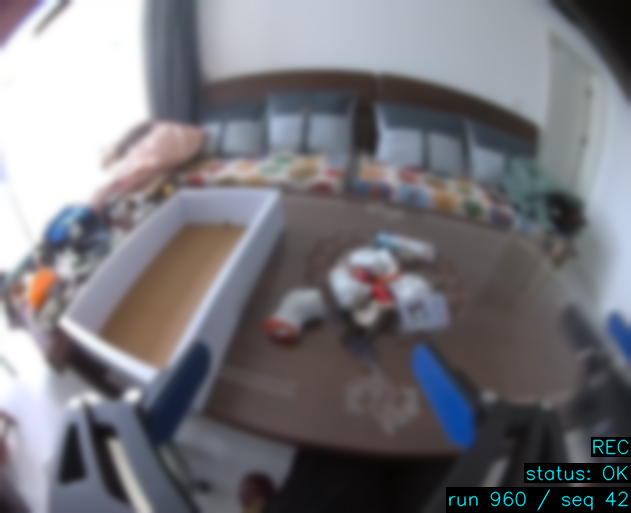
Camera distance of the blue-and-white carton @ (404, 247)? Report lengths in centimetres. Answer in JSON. {"value_cm": 52.5}
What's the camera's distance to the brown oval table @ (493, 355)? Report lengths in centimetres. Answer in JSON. {"value_cm": 33.6}
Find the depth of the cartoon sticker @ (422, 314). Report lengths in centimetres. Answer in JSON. {"value_cm": 37.0}
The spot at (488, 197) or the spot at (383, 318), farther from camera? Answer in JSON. {"value": "spot at (488, 197)"}
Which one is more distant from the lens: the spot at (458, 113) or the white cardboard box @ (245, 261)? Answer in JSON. {"value": "spot at (458, 113)"}
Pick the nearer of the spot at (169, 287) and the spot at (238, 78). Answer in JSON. {"value": "spot at (169, 287)"}
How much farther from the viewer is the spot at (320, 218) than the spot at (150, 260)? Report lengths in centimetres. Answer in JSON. {"value_cm": 13.7}
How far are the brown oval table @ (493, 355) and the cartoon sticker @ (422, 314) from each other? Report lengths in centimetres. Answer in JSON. {"value_cm": 17.9}
